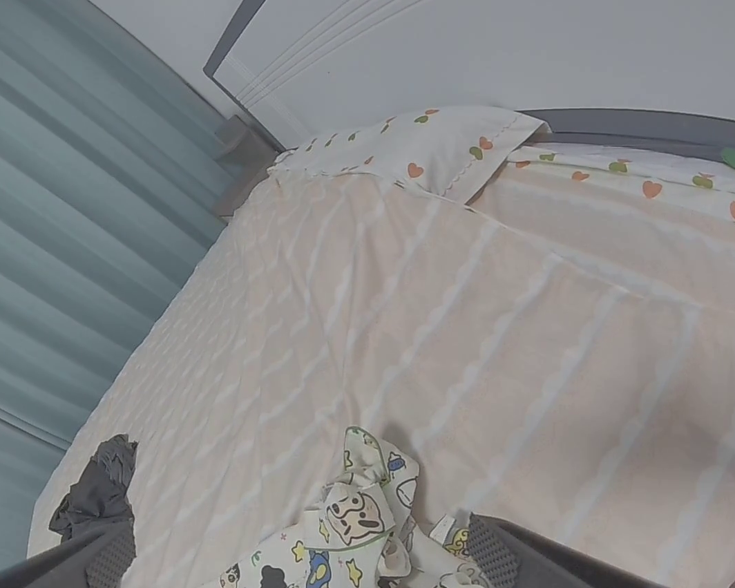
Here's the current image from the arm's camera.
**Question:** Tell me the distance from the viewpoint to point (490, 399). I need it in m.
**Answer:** About 0.326 meters.

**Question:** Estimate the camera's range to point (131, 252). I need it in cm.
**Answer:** About 134.5 centimeters.

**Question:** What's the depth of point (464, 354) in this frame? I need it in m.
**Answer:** About 0.368 meters.

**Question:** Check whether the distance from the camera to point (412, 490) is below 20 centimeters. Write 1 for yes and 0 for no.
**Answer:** 0

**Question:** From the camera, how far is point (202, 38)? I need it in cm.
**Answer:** About 96.6 centimeters.

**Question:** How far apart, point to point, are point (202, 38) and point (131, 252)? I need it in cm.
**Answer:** About 91.4 centimeters.

